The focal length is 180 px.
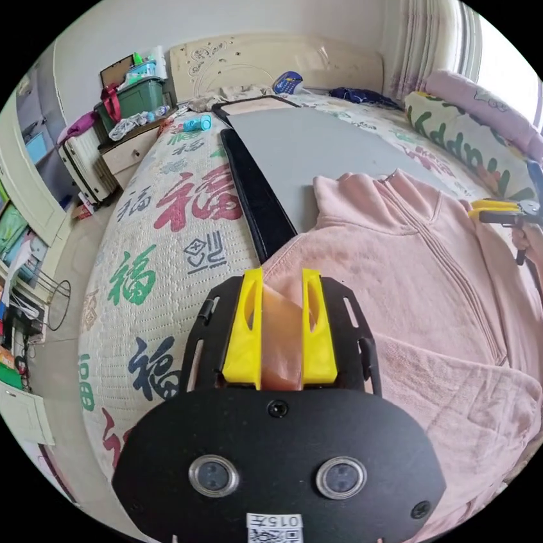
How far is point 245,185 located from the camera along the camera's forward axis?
41.9 centimetres

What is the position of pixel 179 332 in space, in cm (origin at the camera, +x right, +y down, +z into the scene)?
(-14.7, 9.7, 25.9)

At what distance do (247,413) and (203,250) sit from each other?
1.012 feet

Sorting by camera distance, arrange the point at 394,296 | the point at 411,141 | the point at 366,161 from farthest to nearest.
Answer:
the point at 411,141 > the point at 366,161 > the point at 394,296

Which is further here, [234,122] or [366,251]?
[234,122]

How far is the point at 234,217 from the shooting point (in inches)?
14.71

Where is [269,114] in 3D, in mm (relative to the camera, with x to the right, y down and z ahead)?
(-29, -938, 838)

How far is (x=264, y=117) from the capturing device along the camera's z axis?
2.639 ft

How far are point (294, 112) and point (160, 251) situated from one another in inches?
45.61

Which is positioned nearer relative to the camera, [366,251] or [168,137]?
[366,251]

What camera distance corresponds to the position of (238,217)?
0.373m

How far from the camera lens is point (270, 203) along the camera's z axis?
1.229ft

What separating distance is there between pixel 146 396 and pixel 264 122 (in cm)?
111.1

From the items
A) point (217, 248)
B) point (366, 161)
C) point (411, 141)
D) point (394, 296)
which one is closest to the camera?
point (394, 296)

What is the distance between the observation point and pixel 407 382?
0.170 metres

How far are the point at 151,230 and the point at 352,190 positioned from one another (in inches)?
18.83

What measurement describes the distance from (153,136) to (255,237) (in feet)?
5.666

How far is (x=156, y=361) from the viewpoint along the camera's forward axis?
23.7cm

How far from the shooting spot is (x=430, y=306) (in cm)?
21.8

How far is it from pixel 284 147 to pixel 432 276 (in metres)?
0.574

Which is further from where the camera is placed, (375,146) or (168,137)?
(168,137)

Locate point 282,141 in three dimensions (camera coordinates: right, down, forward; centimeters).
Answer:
(3.3, -47.9, 56.4)

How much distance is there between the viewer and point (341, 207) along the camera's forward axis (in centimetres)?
31.0
